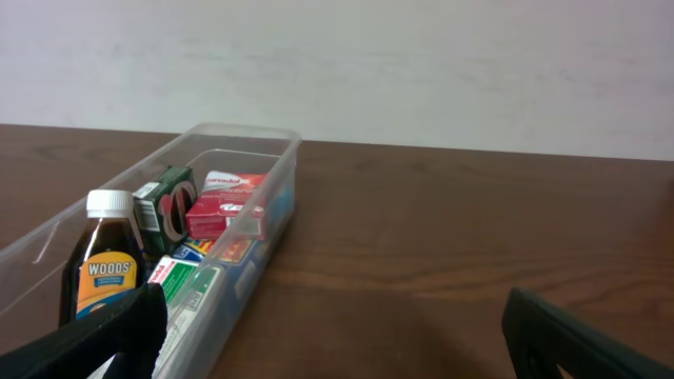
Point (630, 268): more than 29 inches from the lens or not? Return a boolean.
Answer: False
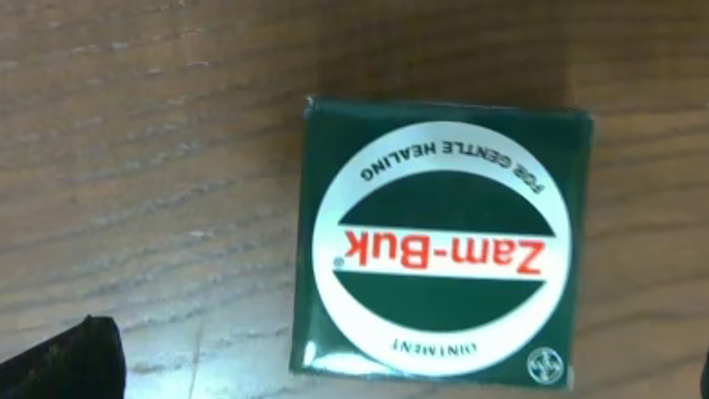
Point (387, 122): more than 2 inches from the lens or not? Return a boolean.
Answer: True
